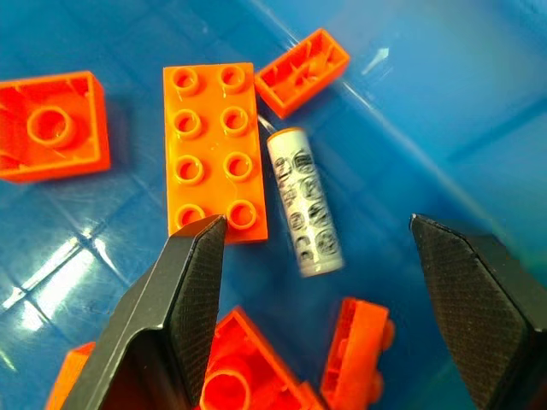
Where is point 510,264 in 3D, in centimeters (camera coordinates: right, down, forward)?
(4.9, 1.2, 6.8)

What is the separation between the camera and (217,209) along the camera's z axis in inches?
4.28

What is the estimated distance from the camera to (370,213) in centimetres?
12.6

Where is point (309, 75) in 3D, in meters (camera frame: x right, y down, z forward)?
(0.015, -0.049, 0.127)

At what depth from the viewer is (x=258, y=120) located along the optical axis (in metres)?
0.128

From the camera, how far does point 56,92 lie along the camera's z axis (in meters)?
0.114

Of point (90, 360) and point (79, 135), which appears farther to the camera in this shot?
point (79, 135)

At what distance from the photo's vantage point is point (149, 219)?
0.387ft

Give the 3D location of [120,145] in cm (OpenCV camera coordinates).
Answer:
(-5.4, -2.1, 12.2)

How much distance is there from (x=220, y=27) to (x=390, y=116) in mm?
79

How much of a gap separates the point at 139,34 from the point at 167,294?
0.117 m

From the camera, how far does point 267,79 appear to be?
122mm

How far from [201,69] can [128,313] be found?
0.089m

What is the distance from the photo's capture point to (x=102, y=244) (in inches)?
4.56

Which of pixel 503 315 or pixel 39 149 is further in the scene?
pixel 39 149

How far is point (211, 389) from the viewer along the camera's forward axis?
95 mm

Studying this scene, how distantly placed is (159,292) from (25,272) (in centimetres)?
7.9

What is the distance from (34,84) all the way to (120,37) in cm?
4.2

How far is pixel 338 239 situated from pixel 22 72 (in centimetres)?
13.3

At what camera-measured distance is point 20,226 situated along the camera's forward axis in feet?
0.377

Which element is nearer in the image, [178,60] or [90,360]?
[90,360]
